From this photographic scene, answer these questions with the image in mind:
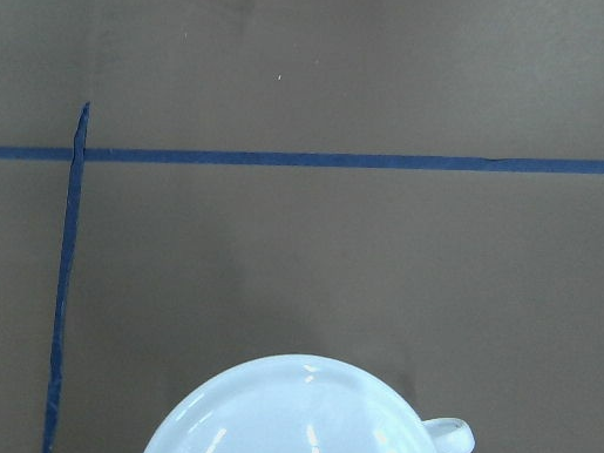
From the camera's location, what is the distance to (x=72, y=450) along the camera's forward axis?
374mm

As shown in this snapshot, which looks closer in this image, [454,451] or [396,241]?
[454,451]

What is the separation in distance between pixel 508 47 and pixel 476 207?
0.402ft

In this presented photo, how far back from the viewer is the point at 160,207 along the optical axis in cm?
39.9

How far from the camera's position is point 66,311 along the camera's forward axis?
38.9 cm

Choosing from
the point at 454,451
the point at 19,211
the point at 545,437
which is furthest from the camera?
the point at 19,211

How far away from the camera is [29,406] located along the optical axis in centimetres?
37.9

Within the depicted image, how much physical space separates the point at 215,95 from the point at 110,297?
16.9 cm

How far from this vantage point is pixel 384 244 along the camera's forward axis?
0.391m

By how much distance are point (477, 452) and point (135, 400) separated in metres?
0.237

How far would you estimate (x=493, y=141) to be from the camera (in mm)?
401

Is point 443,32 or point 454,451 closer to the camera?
point 454,451

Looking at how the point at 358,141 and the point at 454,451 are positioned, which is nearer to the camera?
the point at 454,451

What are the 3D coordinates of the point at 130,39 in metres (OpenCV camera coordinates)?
(-0.133, -0.146, 0.419)

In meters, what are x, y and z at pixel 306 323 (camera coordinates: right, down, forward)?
(0.003, 0.068, 0.384)

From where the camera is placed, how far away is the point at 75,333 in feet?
1.268

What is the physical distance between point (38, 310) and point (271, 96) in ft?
0.768

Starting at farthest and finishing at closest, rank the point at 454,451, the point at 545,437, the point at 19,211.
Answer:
the point at 19,211, the point at 545,437, the point at 454,451

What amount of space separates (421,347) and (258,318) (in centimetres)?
11.5

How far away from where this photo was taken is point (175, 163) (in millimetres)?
404

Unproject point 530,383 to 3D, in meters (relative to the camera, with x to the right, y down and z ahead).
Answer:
(0.154, 0.106, 0.375)

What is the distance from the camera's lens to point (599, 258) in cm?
38.6

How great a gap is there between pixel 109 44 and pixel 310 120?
6.65 inches
